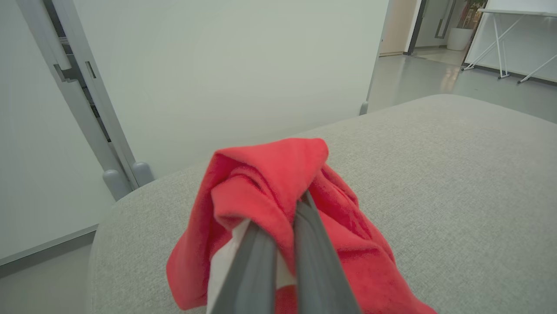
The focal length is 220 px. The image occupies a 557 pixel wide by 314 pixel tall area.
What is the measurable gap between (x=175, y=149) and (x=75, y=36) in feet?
1.076

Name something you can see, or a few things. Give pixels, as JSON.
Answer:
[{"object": "bunched red garment", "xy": [269, 187]}]

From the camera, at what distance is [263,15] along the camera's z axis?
1.882 feet

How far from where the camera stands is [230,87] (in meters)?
0.622

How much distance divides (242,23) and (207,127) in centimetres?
30.2

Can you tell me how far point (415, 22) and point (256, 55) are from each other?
356.3 cm

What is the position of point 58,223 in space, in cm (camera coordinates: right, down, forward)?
(-58.7, 17.7, 54.2)

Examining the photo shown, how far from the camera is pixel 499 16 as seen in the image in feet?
7.100

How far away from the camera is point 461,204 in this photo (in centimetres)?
28.4

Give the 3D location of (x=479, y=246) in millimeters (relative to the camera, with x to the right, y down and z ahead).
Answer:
(227, 101, 233)

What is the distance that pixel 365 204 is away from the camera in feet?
0.928

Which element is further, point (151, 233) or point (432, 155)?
point (432, 155)

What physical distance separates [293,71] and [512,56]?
301.3 cm

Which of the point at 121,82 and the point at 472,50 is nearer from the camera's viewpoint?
the point at 121,82

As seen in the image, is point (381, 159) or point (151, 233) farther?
point (381, 159)

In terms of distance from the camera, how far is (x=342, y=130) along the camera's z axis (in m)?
0.468

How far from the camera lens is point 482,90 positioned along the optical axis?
6.795 ft

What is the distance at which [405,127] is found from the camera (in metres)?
0.469
